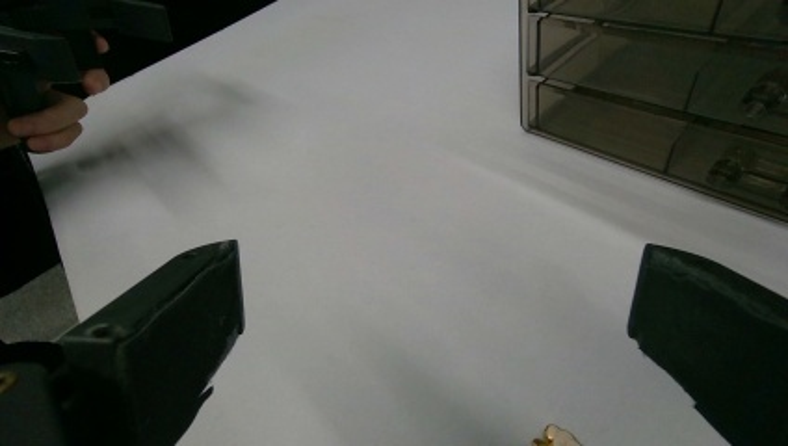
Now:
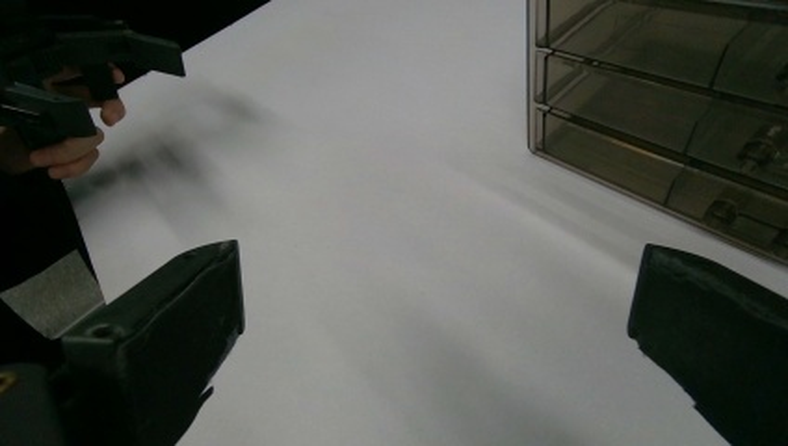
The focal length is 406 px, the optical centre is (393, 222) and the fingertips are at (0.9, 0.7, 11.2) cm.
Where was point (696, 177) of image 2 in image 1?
[697, 134]
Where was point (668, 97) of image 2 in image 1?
[667, 49]
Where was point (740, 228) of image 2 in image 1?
[746, 185]
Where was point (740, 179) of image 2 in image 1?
[744, 131]
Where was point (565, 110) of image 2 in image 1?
[563, 80]
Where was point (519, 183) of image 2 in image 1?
[514, 160]
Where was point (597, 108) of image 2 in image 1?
[598, 74]
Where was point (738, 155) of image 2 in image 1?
[743, 100]
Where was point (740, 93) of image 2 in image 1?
[742, 34]
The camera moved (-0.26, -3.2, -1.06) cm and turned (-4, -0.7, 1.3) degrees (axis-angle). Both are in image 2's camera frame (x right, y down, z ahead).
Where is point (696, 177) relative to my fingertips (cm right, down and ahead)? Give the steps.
Match in image 1: (697, 134)
Lens distortion: small
Corrected for the turn = (697, 134) rotated by (4, 0.7, -1.3) degrees = (708, 96)
Shift in y = 96 - 177 = -81 px
Pixels from centre = 96 - 222 = -126 px
Depth = (focal length * move down - pixels from centre * move ahead) / shift = (406 * (-3.2) - (-126) * (-1.06)) / (-81) = (-1299.2 - 133.56) / (-81) = -1432.76 / (-81) = 17.7 cm
Right of the camera ~ 13.4 cm
Down from the camera ~ -2.0 cm
From the fingertips = (right, down, depth) - fingertips = (13.4, -2.0, 17.7) - (0.9, 0.7, 11.2) = (12.5, -2.7, 6.5) cm
Is that point where the fingertips would close? no
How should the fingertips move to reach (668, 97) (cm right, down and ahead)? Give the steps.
Match in image 1: (667, 49)
Lens distortion: small
Corrected for the turn = (667, 49) rotated by (4, 0.7, -1.3) degrees = (679, 6)
Shift in y = 6 - 97 = -91 px
Pixels from centre = 6 - 222 = -216 px
Depth = (focal length * move down - pixels from centre * move ahead) / shift = (406 * (-3.2) - (-216) * (-1.06)) / (-91) = (-1299.2 - 228.96) / (-91) = -1528.16 / (-91) = 16.8 cm
Right of the camera ~ 11.5 cm
Down from the camera ~ -5.3 cm
From the fingertips = (right, down, depth) - fingertips = (11.5, -5.3, 16.8) - (0.9, 0.7, 11.2) = (10.6, -6.0, 5.6) cm
Is that point where the fingertips would close? no
